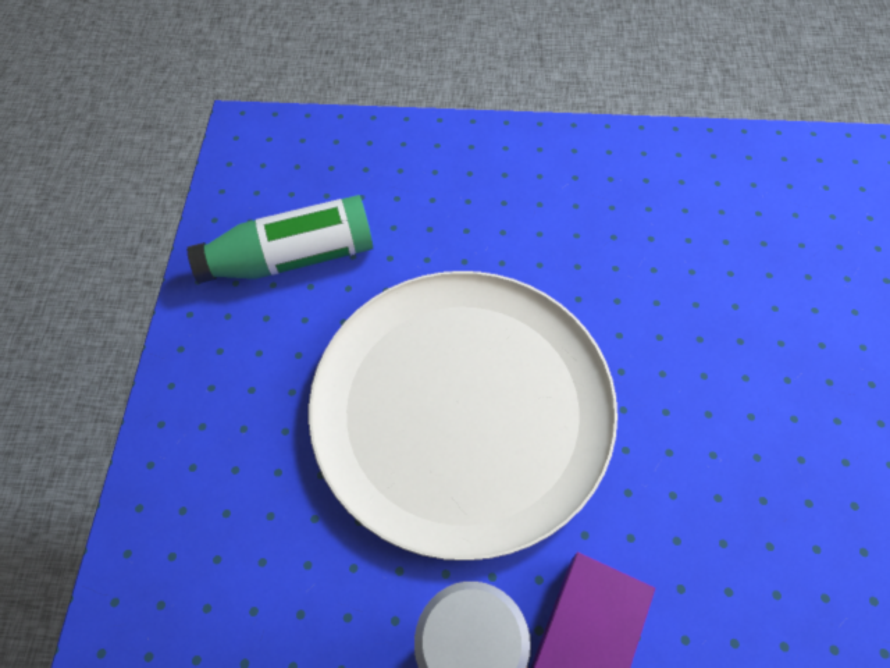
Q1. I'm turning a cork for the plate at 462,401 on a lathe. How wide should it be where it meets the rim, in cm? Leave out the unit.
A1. 21.3

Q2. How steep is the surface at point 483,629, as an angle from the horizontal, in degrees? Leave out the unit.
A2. 0

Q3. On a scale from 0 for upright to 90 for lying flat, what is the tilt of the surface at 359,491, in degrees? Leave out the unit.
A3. 68

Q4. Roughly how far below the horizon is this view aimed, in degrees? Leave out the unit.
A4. 63

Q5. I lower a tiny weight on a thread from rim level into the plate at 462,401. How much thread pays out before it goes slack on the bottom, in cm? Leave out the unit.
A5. 1.3

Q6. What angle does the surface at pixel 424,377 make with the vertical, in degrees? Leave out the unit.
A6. 90

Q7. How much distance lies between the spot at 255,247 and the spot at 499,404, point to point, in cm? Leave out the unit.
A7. 21.8

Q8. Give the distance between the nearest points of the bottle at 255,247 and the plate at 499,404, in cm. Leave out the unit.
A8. 4.0

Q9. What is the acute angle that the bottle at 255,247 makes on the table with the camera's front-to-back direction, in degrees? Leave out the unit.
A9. 75

